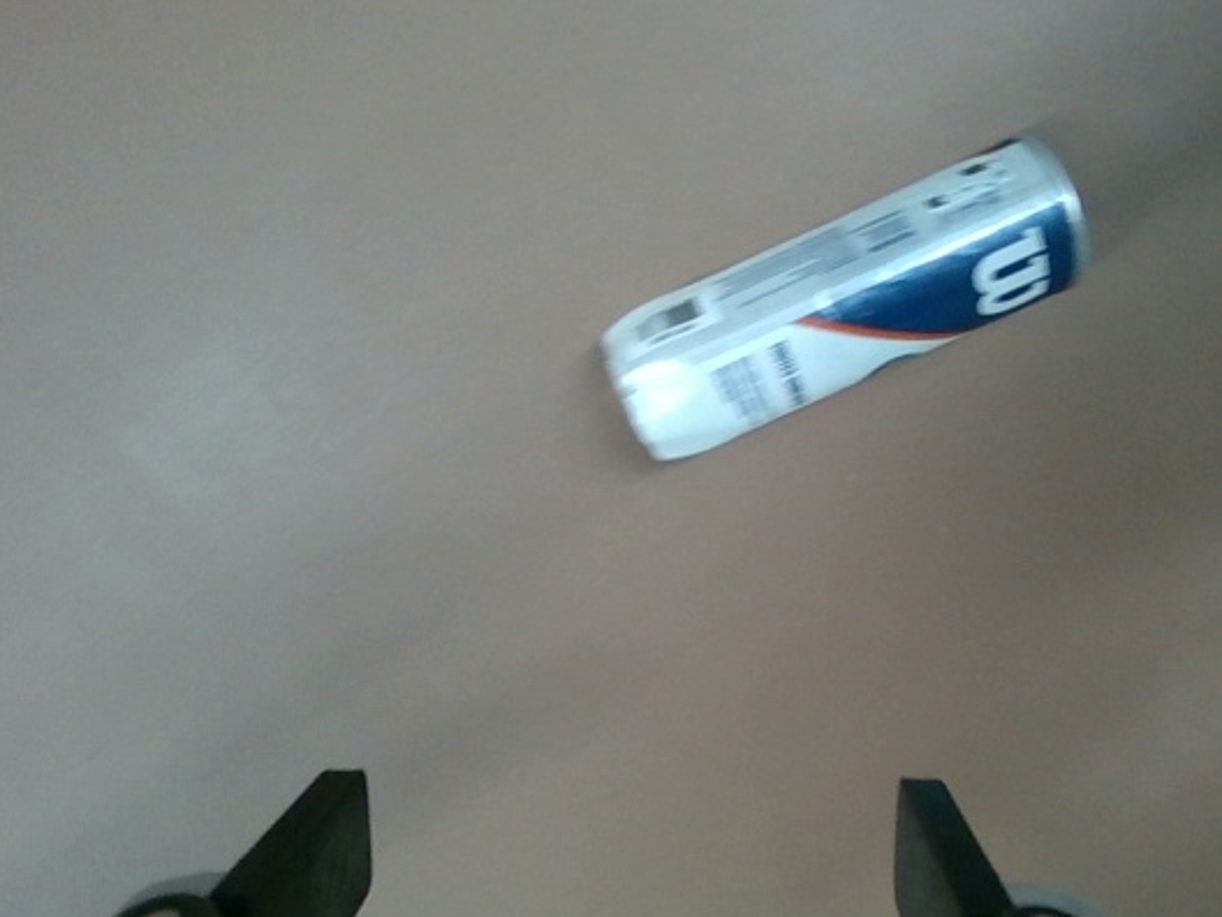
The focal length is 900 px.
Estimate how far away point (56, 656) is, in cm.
50.5
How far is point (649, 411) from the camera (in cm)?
40.3
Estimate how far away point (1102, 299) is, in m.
0.461
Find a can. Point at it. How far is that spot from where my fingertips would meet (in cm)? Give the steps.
Where the fingertips would meet: at (633, 828), depth: about 16.4 cm
Can: at (968, 246), depth: about 38.3 cm
Forward = object depth - fingertip depth = 38.3 - 16.4 = 21.9 cm
Right of the fingertips: about 13.0 cm
Down from the fingertips: about -16.6 cm
Total distance = sqrt(forward^2 + right^2 + down^2) = sqrt(21.9^2 + 13.0^2 + (-16.6)^2) = 30.4 cm
